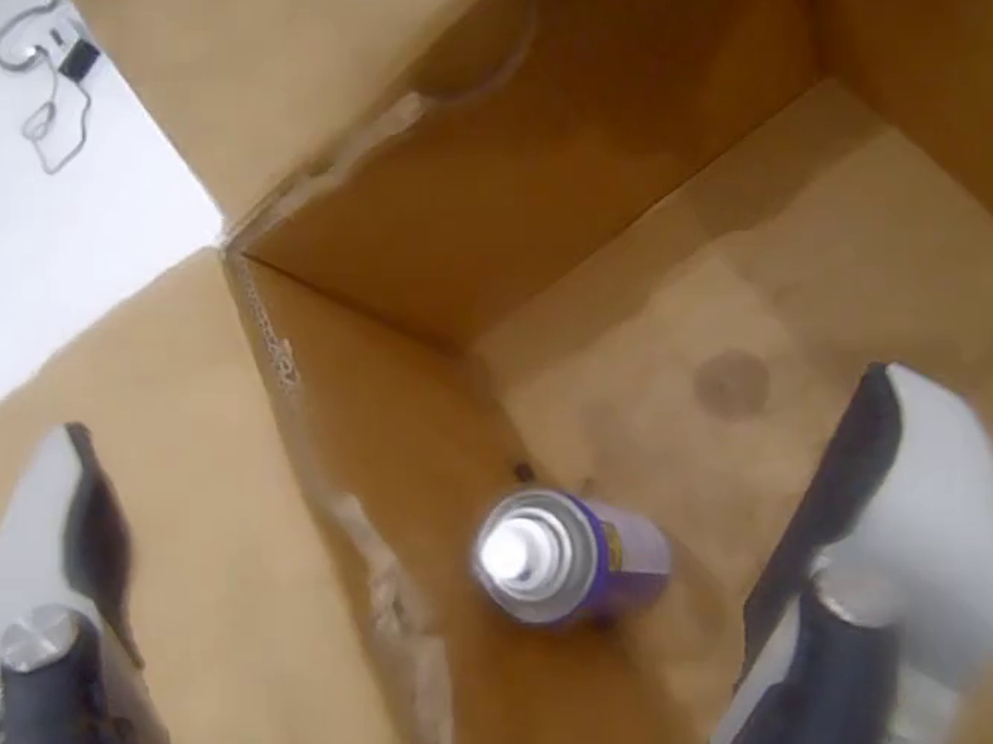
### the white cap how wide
0.026 m.

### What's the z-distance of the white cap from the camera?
0.225 m.

